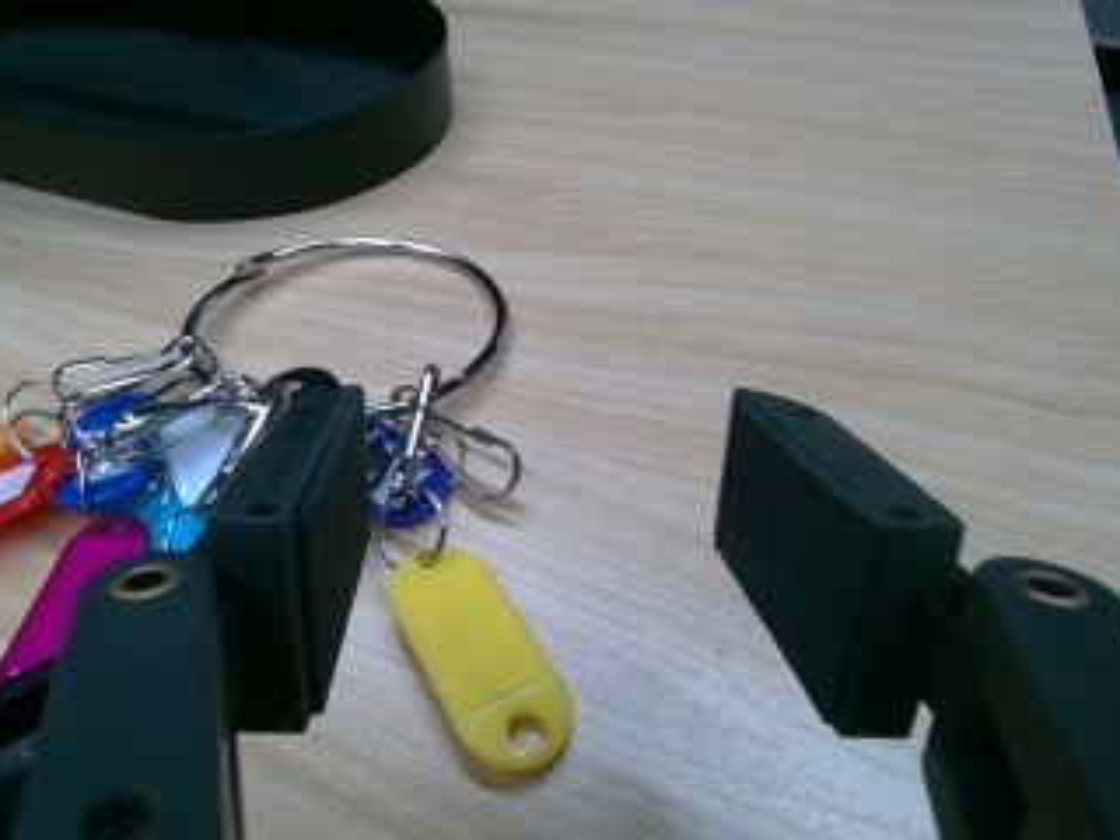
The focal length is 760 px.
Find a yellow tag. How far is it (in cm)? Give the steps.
Position in the image: (502, 691)
Opposite edges: (432, 688), (528, 630)
Size in pixels = sqrt((528 - 432)^2 + (688 - 630)^2) = 112 px
Real size ≈ 2.0 cm
Distance from the camera = focal length * real size / size in pixels = 760 * 2.0 / 112 = 13.6 cm
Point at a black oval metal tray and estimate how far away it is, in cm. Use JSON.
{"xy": [176, 110], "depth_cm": 32.2}
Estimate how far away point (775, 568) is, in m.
0.089
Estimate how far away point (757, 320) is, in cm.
20.9
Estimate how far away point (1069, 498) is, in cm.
16.3
